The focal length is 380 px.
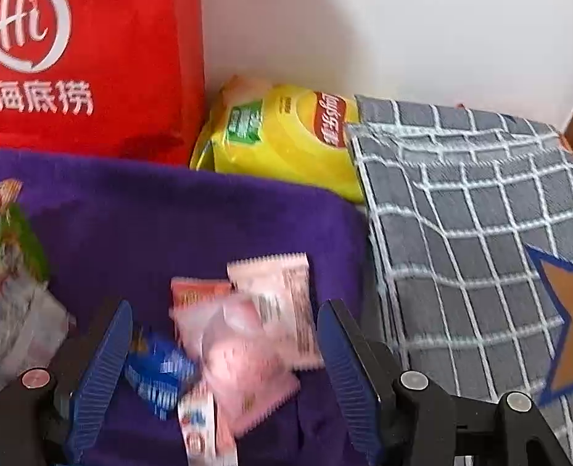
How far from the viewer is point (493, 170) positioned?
298mm

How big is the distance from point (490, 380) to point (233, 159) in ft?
0.791

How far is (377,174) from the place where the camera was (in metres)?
0.250

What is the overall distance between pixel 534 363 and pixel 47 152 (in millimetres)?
411

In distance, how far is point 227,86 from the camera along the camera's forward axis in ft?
1.062

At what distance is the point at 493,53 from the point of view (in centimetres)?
32.0

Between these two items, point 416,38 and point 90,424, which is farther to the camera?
point 416,38

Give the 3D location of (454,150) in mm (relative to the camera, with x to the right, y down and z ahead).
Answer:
(145, -67, 297)

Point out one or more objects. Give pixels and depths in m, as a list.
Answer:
- grey checked cloth bag [494,232]: 0.279 m
- blue packet [161,368]: 0.175 m
- purple cloth-lined tray [192,207]: 0.274 m
- yellow chip bag [279,133]: 0.292 m

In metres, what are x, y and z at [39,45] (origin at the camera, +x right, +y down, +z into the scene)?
(-0.157, -0.122, 0.186)

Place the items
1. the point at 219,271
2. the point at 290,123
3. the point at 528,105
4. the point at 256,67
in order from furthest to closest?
the point at 528,105 → the point at 256,67 → the point at 290,123 → the point at 219,271

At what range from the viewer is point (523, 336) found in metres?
0.234

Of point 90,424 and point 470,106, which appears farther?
point 470,106

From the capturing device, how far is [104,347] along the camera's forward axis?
0.272ft

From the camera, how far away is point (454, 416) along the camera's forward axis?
0.068 m

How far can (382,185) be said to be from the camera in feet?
0.804

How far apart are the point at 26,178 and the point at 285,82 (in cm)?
25.4

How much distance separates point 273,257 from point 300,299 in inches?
1.59
